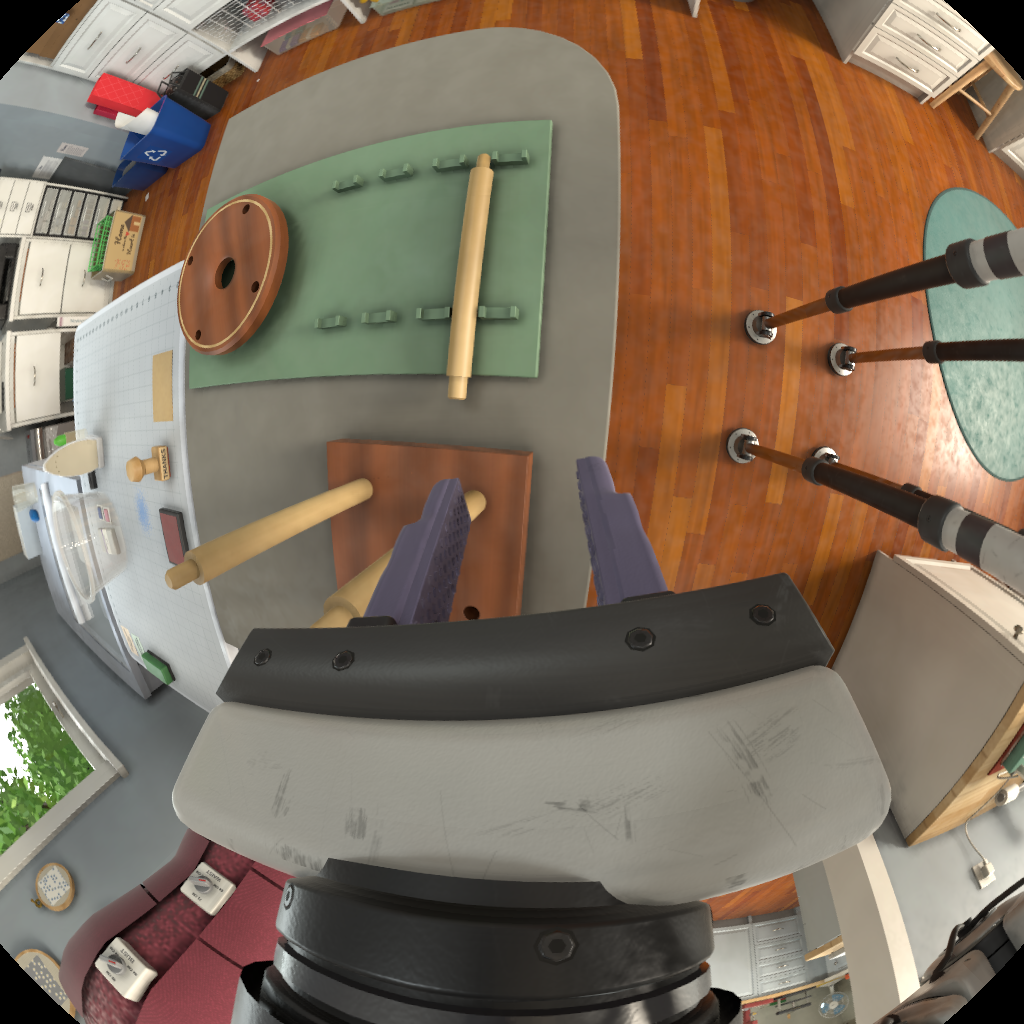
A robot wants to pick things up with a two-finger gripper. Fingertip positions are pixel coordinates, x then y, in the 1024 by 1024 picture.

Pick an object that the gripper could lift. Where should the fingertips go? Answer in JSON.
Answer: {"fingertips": [[311, 323], [357, 324]]}

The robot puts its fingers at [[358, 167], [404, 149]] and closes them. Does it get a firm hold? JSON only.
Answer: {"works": false, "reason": "misses"}

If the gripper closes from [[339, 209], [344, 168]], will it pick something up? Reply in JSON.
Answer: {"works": true}

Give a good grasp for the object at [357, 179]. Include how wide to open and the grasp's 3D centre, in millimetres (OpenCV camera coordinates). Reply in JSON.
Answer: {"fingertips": [[329, 195], [372, 178]], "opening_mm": 55, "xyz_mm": [-169, -340, 302]}

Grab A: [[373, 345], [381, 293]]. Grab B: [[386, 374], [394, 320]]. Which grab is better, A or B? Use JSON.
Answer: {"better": "A", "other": "finger_hits_object"}

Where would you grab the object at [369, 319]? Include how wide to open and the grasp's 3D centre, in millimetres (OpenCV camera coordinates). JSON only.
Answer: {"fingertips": [[381, 335], [382, 302]], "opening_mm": 32, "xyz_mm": [-123, -182, 338]}

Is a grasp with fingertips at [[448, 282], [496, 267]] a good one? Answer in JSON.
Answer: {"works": true}

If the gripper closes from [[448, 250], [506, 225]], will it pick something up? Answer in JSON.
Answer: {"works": true}

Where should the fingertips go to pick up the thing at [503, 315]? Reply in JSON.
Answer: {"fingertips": [[448, 275], [499, 262]]}

